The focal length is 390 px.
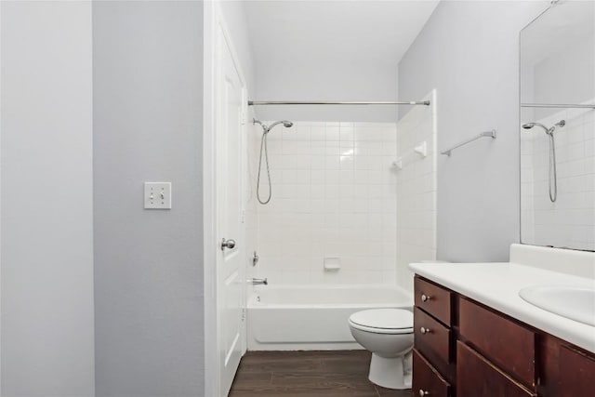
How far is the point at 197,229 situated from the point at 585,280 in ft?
4.68

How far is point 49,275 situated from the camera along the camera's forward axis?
1.42 metres

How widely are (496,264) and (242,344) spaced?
5.77ft

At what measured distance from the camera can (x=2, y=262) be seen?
1231 millimetres

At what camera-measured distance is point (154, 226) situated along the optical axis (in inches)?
64.9

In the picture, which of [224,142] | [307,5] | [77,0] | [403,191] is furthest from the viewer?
[403,191]

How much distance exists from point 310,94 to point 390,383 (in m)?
2.58

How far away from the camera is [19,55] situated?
1.27 metres

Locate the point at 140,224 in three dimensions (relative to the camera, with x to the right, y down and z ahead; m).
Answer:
(-0.66, 0.11, 1.65)

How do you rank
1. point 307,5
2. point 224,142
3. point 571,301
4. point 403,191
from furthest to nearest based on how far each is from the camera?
point 403,191
point 307,5
point 224,142
point 571,301

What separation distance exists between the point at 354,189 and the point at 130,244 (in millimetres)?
2411

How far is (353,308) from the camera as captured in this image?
2.83m

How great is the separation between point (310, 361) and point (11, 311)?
74.0 inches

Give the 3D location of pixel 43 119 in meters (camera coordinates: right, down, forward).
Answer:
(-0.89, -0.28, 1.37)

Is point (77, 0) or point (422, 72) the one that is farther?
point (422, 72)

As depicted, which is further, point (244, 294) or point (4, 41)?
point (244, 294)

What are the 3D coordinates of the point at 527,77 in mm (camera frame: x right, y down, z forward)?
(986, -518, 1676)

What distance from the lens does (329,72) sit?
12.3 feet

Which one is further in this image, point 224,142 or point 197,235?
point 224,142

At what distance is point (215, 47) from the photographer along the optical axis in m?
1.72

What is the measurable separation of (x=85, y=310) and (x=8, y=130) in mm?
779

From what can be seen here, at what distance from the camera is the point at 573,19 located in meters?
1.45

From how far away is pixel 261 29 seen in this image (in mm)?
3061
